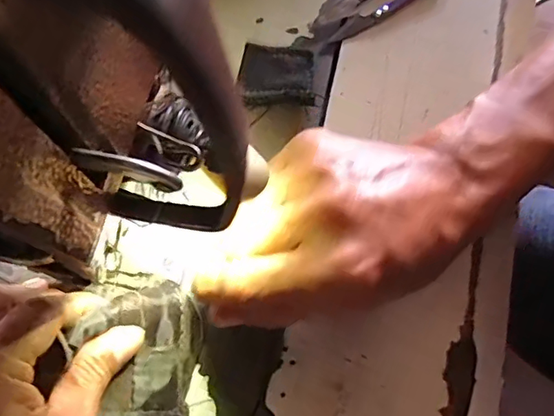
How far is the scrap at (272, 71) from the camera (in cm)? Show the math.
Endpoints: (238, 75), (314, 75)
Actual size ≈ 4.4 cm
Size in the image = 314 - 238 = 76 px
Focal length ≈ 510 px
Distance from the camera = focal length · actual size / size in the image = 510 · 4.4 / 76 = 29.5 cm
